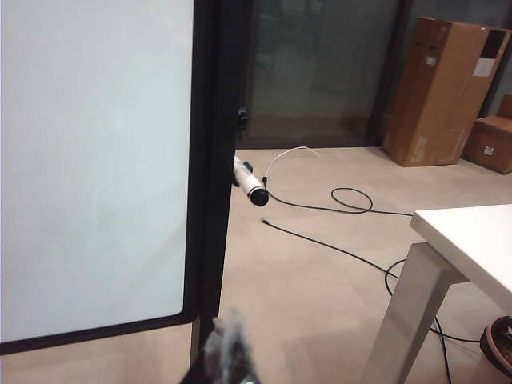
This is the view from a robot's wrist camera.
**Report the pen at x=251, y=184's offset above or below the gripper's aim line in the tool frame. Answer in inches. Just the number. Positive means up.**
-2.6

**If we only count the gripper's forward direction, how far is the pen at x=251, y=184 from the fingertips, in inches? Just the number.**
7.4

